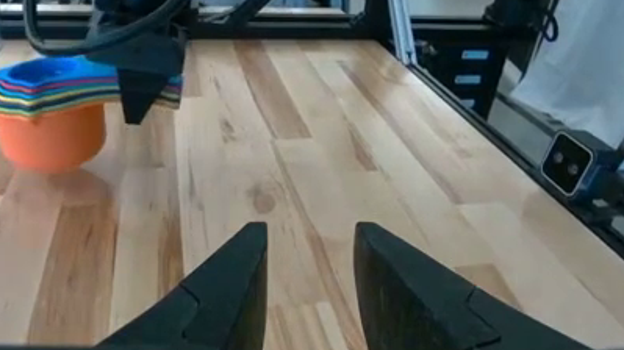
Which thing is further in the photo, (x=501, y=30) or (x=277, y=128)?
(x=501, y=30)

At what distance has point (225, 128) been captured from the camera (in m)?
0.505

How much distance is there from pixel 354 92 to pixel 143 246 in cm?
35.3

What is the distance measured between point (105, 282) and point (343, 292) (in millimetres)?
152

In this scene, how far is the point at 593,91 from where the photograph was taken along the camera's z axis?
2.804 metres

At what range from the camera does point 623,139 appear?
8.464 feet

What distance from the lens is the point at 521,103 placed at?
3.176 metres

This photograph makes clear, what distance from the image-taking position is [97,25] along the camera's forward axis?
29.0 centimetres

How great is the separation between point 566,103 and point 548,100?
0.136 m

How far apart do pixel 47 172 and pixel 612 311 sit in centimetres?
42.9

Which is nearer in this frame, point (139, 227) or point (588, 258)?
point (139, 227)

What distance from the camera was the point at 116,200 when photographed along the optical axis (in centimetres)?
38.5

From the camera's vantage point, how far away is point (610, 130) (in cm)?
268.3

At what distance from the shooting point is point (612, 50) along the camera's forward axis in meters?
2.661

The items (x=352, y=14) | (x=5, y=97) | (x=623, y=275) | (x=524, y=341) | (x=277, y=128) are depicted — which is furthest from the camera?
(x=352, y=14)

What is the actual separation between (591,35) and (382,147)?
2783 mm

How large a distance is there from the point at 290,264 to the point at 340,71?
38.9cm

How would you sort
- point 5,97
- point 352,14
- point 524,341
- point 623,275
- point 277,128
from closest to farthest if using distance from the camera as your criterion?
point 524,341, point 5,97, point 623,275, point 277,128, point 352,14

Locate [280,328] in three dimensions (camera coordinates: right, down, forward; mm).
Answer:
(-19, 90, 299)

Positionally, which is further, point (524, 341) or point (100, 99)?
point (100, 99)

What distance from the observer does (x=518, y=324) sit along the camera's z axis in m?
0.068

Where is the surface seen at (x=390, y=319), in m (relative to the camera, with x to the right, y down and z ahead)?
(0.013, 0.024, 0.086)

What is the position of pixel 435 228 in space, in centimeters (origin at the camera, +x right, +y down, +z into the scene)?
(9.4, 4.1, 40.1)
